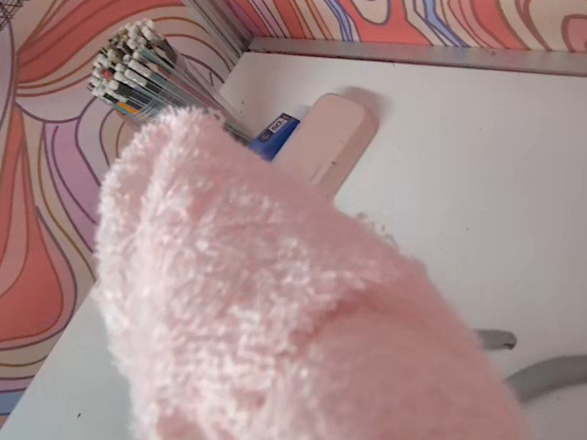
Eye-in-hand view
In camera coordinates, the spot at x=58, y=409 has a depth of 55.4 cm.
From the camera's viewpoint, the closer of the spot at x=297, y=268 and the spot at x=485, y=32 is the spot at x=297, y=268.
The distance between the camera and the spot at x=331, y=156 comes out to 46.2 cm.
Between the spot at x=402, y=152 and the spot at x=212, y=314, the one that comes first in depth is the spot at x=212, y=314.
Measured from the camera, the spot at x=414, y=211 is 42.2 cm away.
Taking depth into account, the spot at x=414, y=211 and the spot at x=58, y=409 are 42.6 cm apart.
